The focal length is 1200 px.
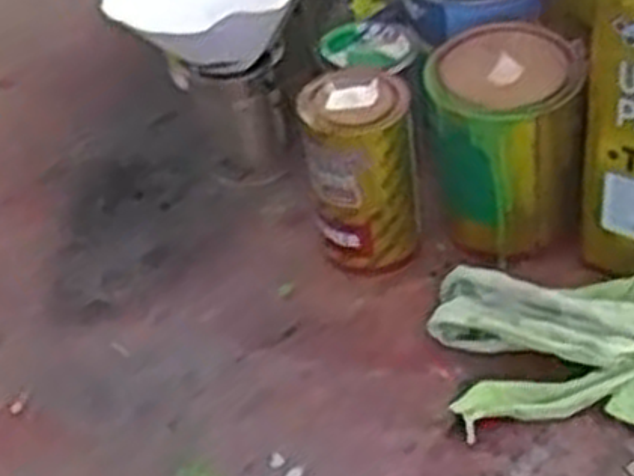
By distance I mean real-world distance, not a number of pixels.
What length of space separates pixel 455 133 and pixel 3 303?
13.89 inches

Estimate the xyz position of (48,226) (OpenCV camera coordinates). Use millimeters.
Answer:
(-207, -7, 967)

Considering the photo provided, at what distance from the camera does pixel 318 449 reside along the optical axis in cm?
75.4

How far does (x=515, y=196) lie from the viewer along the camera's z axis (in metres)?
0.835

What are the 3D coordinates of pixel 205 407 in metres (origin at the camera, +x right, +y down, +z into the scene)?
(-0.073, 0.111, 0.795)

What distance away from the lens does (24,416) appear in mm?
810

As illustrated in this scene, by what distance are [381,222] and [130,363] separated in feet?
0.647

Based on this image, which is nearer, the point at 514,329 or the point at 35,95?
the point at 514,329

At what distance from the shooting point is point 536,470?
0.720 meters

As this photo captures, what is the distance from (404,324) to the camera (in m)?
0.817

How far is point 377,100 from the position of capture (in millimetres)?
820

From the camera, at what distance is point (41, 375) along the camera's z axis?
0.835 meters

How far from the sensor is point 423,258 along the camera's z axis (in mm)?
877

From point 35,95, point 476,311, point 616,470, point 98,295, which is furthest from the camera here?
point 35,95

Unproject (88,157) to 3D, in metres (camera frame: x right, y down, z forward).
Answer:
(-0.186, -0.065, 1.021)

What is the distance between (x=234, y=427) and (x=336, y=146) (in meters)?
0.193

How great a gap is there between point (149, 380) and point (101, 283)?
11.0 centimetres

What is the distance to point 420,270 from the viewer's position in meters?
0.844

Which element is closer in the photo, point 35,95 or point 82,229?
point 82,229

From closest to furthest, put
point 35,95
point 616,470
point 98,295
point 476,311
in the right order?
1. point 616,470
2. point 476,311
3. point 98,295
4. point 35,95

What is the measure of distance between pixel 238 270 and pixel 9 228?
0.196 metres

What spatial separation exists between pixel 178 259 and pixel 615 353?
340 millimetres

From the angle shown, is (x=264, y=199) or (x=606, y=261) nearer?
(x=606, y=261)
